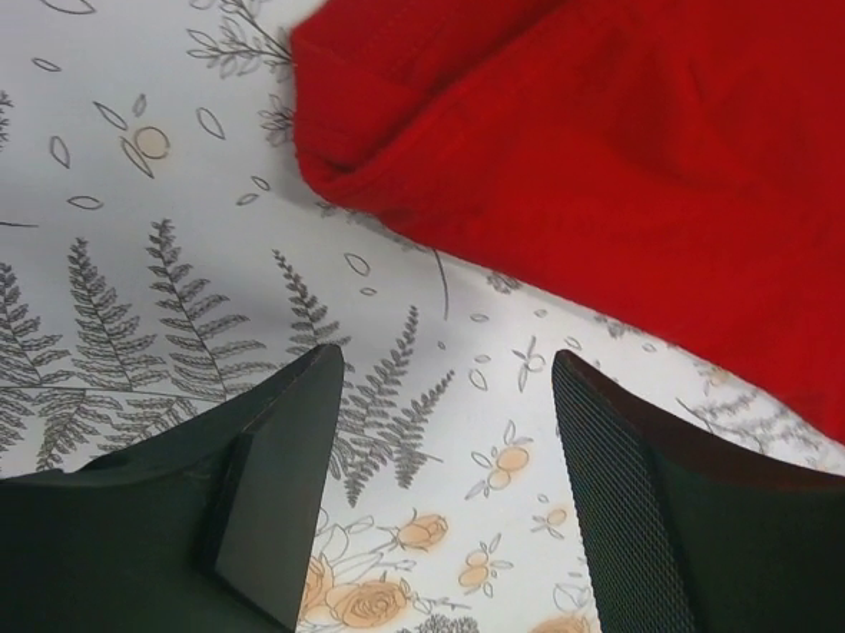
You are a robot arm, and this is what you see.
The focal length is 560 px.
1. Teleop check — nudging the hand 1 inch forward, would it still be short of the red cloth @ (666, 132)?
Yes.
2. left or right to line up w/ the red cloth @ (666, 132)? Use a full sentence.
To bring the tool in line with the red cloth @ (666, 132), nudge it right.
